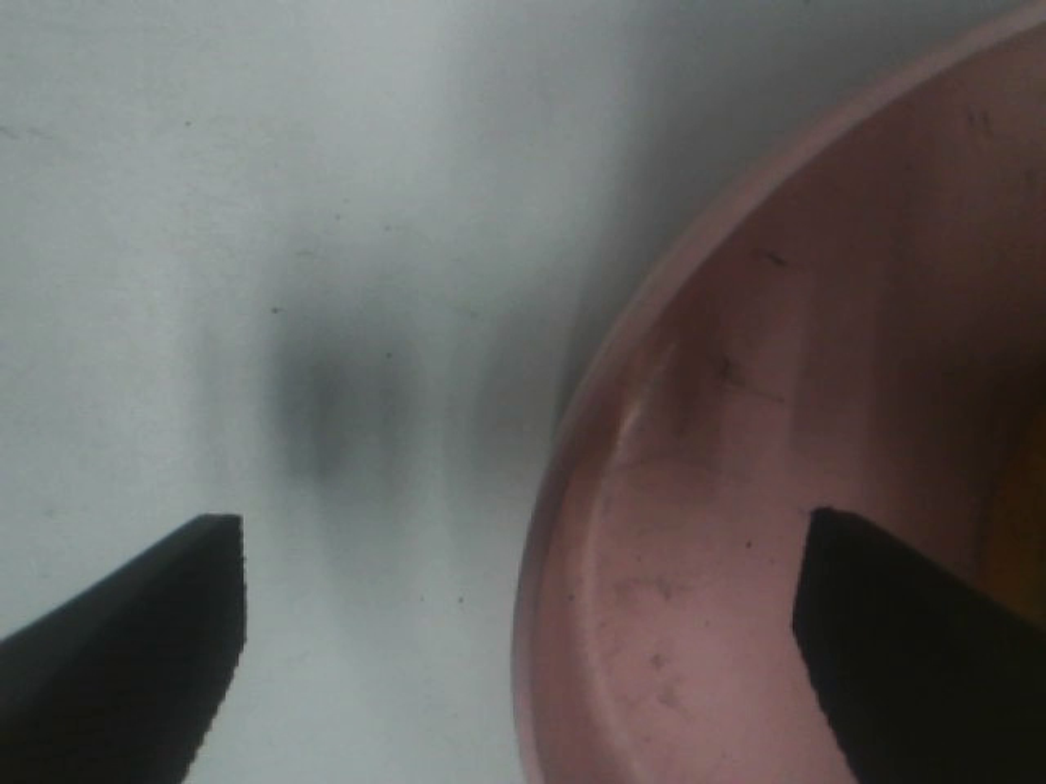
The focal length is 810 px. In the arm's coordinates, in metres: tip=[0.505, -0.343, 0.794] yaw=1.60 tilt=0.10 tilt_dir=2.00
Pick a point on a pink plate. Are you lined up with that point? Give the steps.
Pink plate: pixel (785, 410)
Spot straight below the gripper: (500, 457)
Error right in the image ≈ 0.053 m
Error up in the image ≈ 0.011 m
Image right, in the arm's axes = (cos(yaw), sin(yaw)) = (cos(1.60), sin(1.60)) = (-0.029, 1.000)
Image up, in the arm's axes = (-sin(yaw), cos(yaw)) = (-1.000, -0.029)
Move = error right × image right + error up × image up = 0.053 × (-0.029, 1.000) + 0.011 × (-1.000, -0.029) = (-0.013, 0.053) m
Target = tip + move = (0.505, -0.343) + (-0.013, 0.053) = (0.492, -0.290) m
Distance to move = √((-0.013)² + 0.053²) = 0.055 m
Lined up (within 0.02 m)? 0.055 ≥ 0.02, so no
